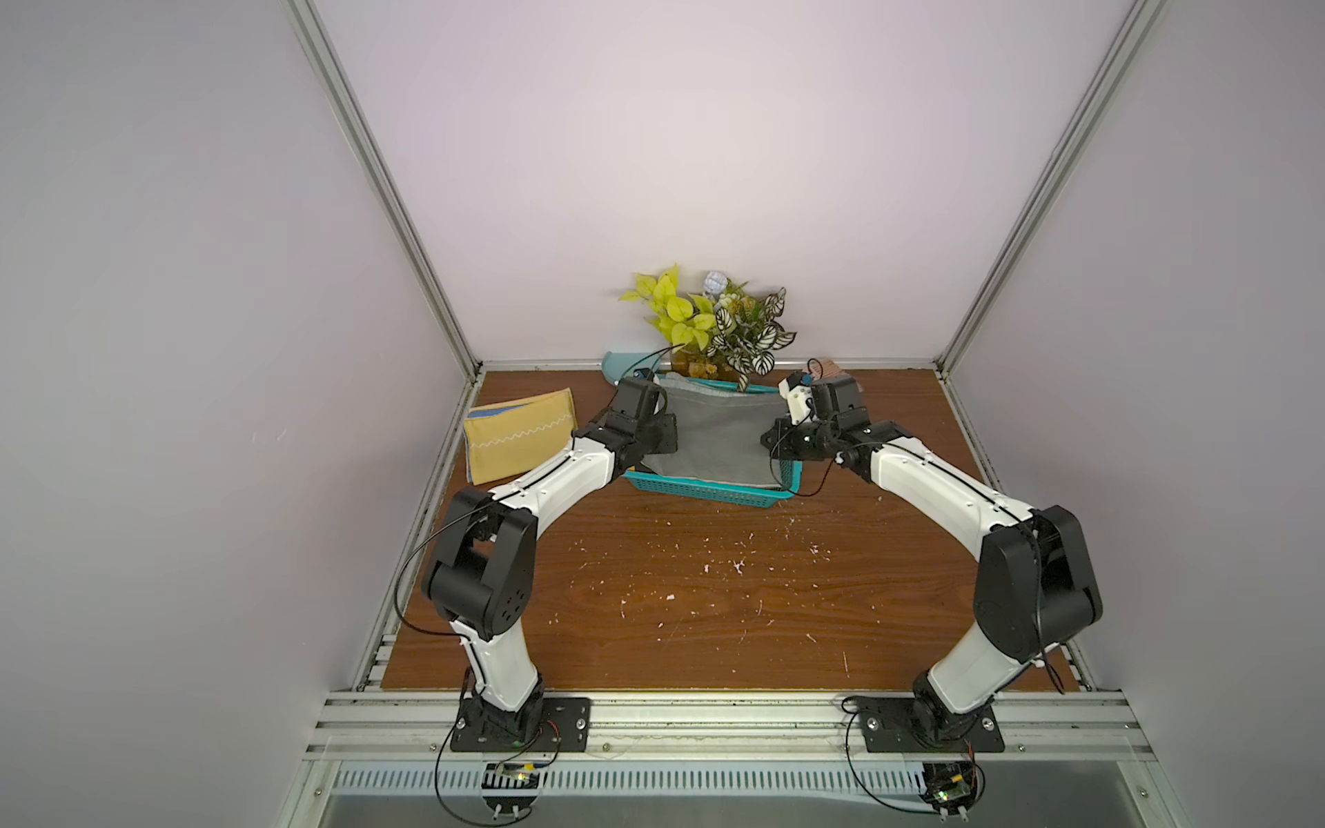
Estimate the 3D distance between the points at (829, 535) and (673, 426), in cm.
38.4
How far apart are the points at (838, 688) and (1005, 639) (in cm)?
38.0
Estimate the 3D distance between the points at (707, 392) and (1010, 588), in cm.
62.7
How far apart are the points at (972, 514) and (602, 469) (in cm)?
42.4
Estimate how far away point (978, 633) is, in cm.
54.2
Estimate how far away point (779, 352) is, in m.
0.968
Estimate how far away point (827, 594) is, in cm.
87.9
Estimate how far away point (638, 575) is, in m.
0.908
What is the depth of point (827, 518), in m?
0.962
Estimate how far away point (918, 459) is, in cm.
59.1
